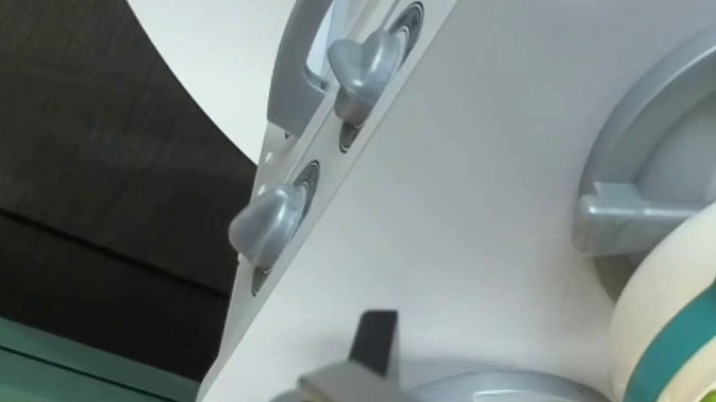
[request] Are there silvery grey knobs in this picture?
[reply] Yes, silvery grey knobs stick out from the white panel.
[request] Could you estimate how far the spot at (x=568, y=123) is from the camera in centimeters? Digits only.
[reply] 23.1
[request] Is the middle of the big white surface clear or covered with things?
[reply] Clear
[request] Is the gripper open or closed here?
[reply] Can't tell from this view
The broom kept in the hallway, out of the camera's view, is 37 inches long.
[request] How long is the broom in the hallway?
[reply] 37 inches
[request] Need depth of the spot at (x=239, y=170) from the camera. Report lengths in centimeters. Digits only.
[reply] 163.9
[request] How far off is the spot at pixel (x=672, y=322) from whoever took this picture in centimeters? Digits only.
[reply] 19.1
